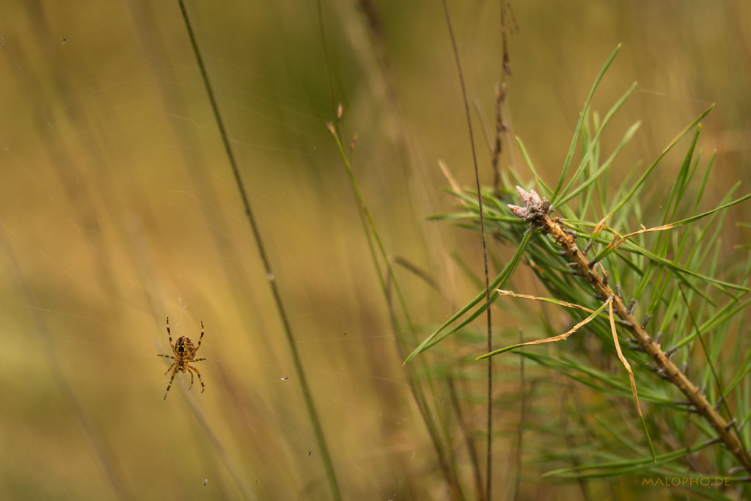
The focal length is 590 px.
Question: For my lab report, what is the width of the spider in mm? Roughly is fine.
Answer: 17mm

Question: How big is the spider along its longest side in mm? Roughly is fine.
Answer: 27mm

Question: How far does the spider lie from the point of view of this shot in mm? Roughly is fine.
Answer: 214mm

